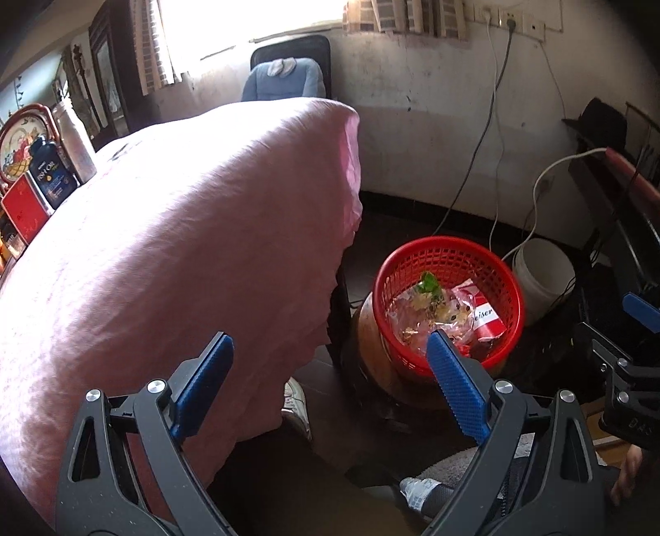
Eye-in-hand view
Estimate how far the point at (486,224) lies from the point at (405,294) in the physical scene. Measure in mm. Answer in JSON.
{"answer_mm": 913}

If you stretched a string from the point at (528,240) straight to the point at (370,87), how long would it be (mm)? Answer in JSON.
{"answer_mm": 814}

I want to know how far the point at (405,294) is from the camera. Measure in mm. Answer in JSON.
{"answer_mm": 372}

The point at (486,224) or the point at (528,240), which one's closer? Answer in JSON.
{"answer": "point at (528,240)"}

Is the point at (241,148) nearer to the point the photo was taken from than the point at (353,343)? Answer in JSON.
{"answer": true}

